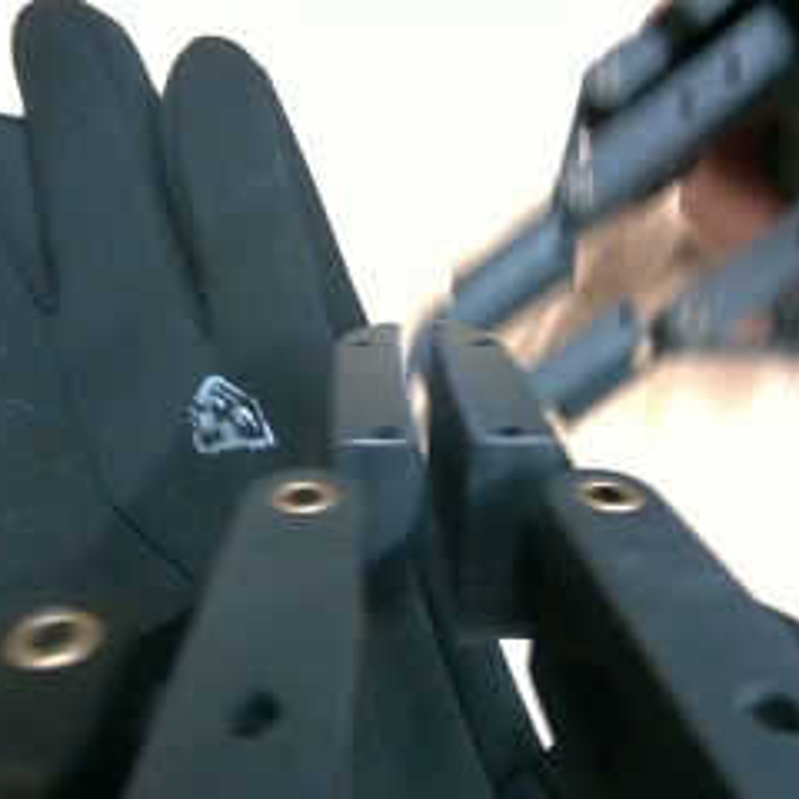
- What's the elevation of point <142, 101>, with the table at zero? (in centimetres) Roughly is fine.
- It's 0 cm up.
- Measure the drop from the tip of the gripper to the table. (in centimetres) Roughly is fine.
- The drop is 5 cm.
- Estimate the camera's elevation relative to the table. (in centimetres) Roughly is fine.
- The camera is at 14 cm.
